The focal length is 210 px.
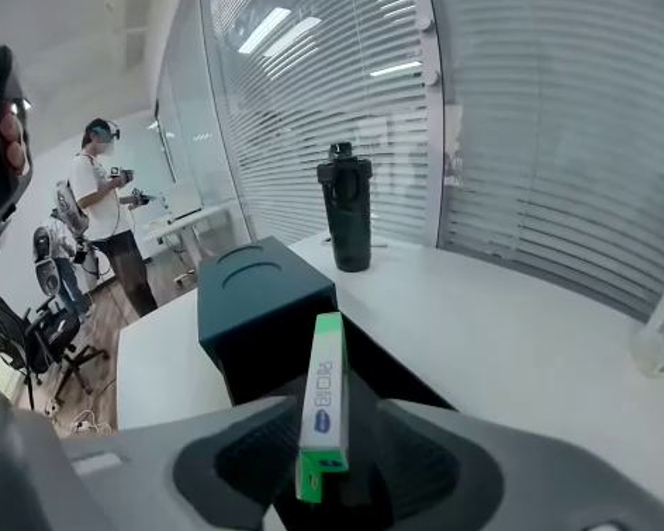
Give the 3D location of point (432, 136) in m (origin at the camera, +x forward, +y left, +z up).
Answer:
(0.363, -0.190, 0.252)

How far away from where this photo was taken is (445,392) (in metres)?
0.164

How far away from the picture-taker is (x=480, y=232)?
1.234ft

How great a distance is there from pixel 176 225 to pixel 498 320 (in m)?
1.810

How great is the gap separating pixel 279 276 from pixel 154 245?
4.266 m

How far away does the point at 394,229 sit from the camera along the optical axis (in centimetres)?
52.7

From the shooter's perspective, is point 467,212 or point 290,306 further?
point 467,212

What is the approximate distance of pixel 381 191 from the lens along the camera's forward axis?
1.689 feet

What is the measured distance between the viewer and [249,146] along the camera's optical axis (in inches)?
34.94

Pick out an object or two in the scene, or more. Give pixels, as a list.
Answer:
- package (324, 392)
- person (100, 176)

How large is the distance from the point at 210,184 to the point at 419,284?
1.779 metres

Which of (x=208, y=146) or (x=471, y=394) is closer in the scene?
(x=471, y=394)

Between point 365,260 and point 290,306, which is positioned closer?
point 290,306

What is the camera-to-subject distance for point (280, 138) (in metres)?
0.711

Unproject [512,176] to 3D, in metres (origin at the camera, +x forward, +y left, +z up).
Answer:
(0.294, -0.309, 0.164)

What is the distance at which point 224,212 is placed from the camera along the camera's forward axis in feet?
4.970

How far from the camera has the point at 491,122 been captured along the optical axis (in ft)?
0.933

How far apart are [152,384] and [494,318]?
46.4 centimetres
